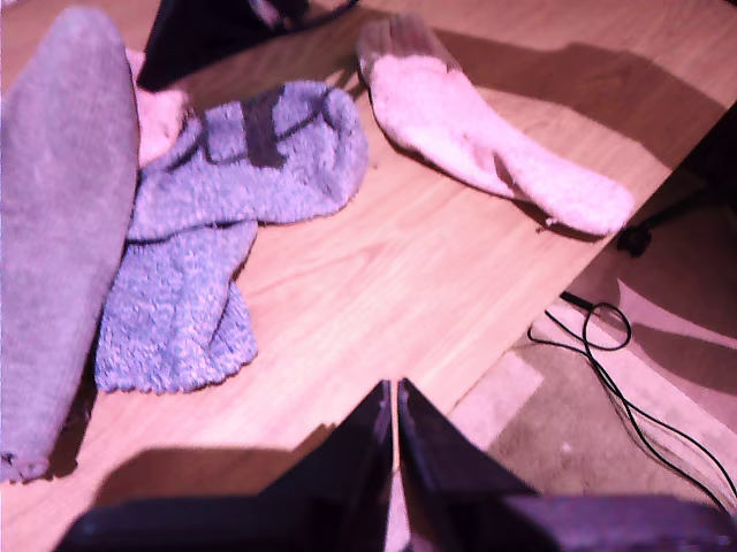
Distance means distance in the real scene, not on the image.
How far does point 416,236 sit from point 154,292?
15.4 centimetres

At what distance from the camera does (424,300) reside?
0.301 m

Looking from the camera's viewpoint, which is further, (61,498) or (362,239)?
(362,239)

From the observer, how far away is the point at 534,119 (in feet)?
1.350

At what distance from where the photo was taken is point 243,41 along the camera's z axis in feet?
0.880

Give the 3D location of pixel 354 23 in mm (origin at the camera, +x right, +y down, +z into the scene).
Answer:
(-19, -218, 441)

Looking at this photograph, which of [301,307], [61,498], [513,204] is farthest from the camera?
[513,204]

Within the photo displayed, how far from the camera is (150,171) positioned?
28.7cm

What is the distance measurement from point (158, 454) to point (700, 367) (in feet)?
4.465

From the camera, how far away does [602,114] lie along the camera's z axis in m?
0.431

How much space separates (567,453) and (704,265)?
29.66 inches

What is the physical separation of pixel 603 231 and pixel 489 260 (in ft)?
0.266

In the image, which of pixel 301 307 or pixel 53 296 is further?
pixel 301 307

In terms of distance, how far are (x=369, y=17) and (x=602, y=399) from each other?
1.004 meters

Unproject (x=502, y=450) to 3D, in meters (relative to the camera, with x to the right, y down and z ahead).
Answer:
(0.256, 0.341, 1.061)

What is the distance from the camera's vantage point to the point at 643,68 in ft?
1.584

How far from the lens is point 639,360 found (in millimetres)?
1240

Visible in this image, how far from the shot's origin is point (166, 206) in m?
0.278

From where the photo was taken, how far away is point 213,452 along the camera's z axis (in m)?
0.236

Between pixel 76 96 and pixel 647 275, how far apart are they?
1439 mm

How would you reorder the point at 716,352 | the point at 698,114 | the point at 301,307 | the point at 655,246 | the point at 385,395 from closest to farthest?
the point at 385,395
the point at 301,307
the point at 698,114
the point at 716,352
the point at 655,246

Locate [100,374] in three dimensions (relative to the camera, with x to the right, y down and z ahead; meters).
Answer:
(-0.123, 0.041, 0.234)

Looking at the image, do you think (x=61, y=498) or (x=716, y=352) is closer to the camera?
(x=61, y=498)
